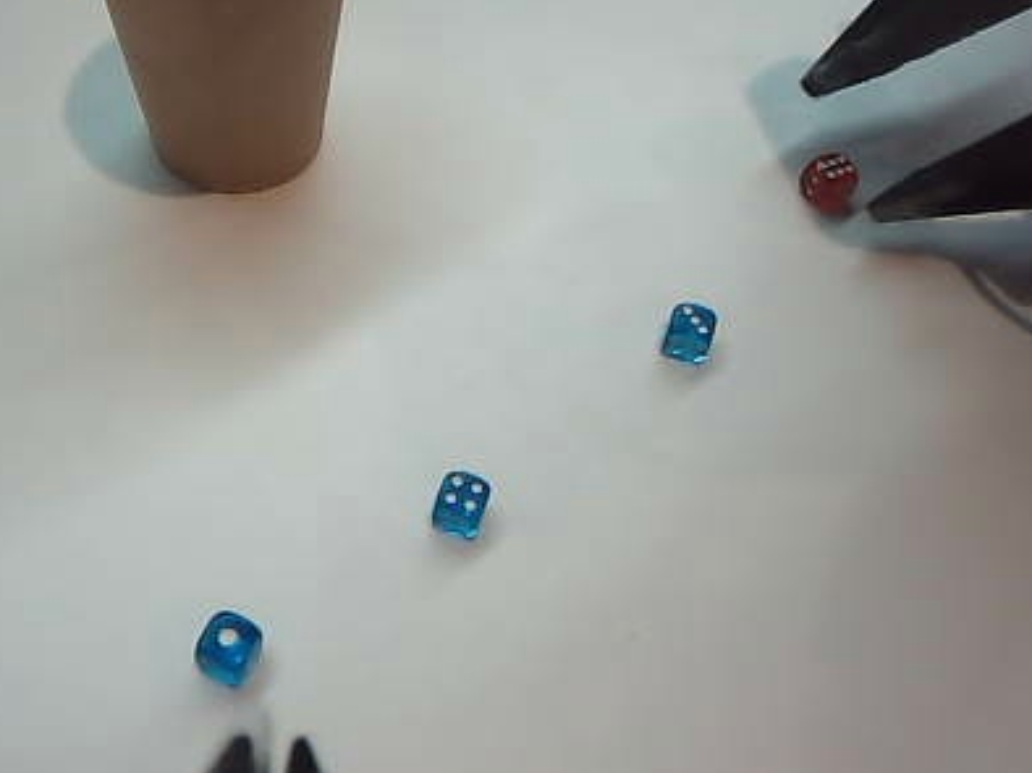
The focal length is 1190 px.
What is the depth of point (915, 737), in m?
0.26
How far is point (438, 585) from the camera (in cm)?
27.7
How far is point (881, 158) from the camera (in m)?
0.37
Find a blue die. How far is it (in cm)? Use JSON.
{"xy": [229, 648], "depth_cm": 25.5}
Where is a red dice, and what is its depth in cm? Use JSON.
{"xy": [826, 176], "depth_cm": 34.8}
